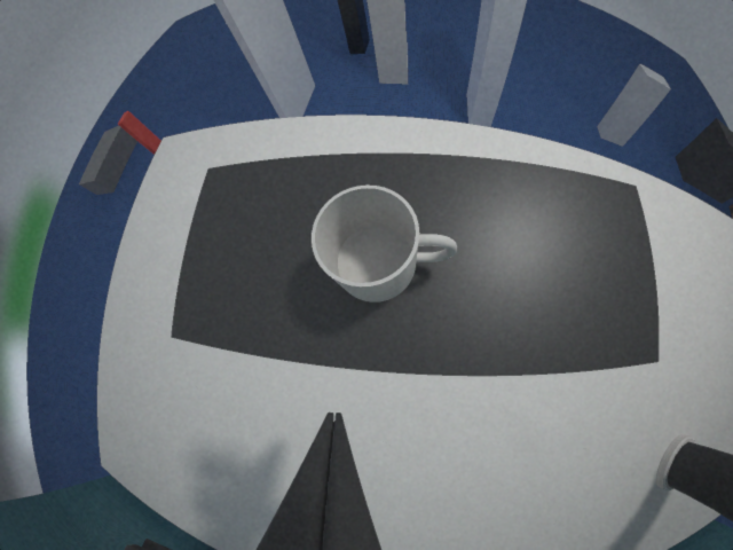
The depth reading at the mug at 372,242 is 313 millimetres.
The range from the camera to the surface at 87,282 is 1605 millimetres.
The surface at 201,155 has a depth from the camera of 396 millimetres.
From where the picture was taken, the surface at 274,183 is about 355 millimetres away.
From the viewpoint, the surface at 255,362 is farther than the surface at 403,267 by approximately 87 millimetres.
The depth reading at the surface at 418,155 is 336 millimetres.
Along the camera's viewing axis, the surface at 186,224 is 365 millimetres out.
